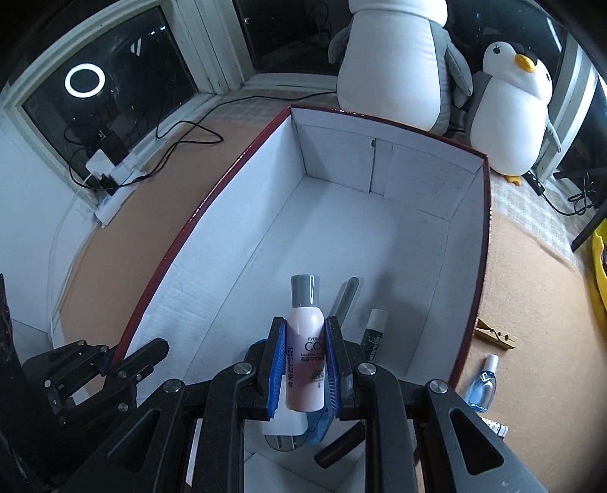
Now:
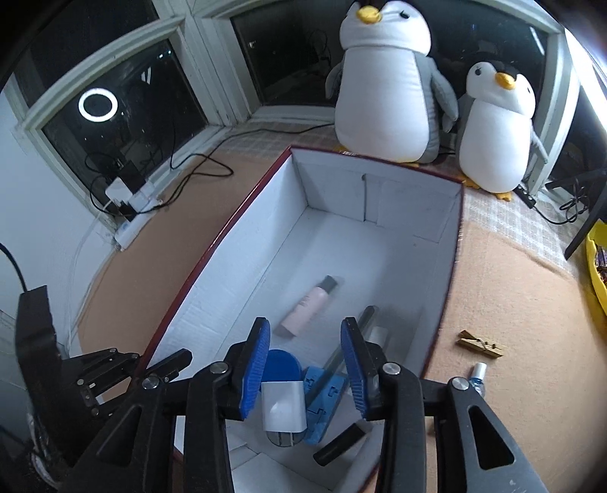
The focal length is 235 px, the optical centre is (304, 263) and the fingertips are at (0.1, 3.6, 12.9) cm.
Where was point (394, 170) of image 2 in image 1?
[409, 136]
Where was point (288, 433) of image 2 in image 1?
[288, 436]
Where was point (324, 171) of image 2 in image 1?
[327, 135]
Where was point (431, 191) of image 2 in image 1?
[448, 164]
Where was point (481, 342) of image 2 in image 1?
[494, 333]
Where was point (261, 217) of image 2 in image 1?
[253, 185]
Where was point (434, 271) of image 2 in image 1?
[447, 251]
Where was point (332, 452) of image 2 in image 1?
[335, 453]
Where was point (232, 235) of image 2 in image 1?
[218, 204]
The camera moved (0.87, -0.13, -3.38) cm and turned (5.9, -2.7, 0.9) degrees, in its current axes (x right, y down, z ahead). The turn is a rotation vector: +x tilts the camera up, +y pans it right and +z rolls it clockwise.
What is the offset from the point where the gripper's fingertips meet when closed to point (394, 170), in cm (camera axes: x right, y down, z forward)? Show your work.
Same point in image 1: (409, 136)
Lens distortion: too large to triangulate
Estimated depth ≈ 20.3 cm
Right of the camera ≈ 8.7 cm
Down from the camera ≈ -9.0 cm
From the fingertips = (right, down, depth) − fingertips = (8.7, -9.0, 20.3) − (0.1, 3.6, 12.9) = (8.6, -12.6, 7.4) cm
Would the fingertips close on that exact spot? no
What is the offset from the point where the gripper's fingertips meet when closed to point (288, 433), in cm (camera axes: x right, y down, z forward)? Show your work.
Same point in image 1: (288, 436)
Lens distortion: significant, but it mostly cancels in the depth
Corrected for the turn = (288, 436) rotated by (-5.9, 2.7, -0.9) degrees = (301, 476)
Parallax in y = 476 − 433 = 43 px
Pixels from centre = 476 − 263 = 213 px
Depth = (focal length × move down − pixels from centre × move ahead) ÷ parallax = (235 × (-0.13) − 213 × (-3.38)) ÷ 43 = (-30.55 − (-719.94)) ÷ 43 = 689.39 ÷ 43 = 16.0 cm
Right of the camera ≈ -1.4 cm
Down from the camera ≈ 14.3 cm
From the fingertips = (right, down, depth) − fingertips = (-1.4, 14.3, 16.0) − (0.1, 3.6, 12.9) = (-1.5, 10.7, 3.1) cm
Would the fingertips close on that exact spot? no
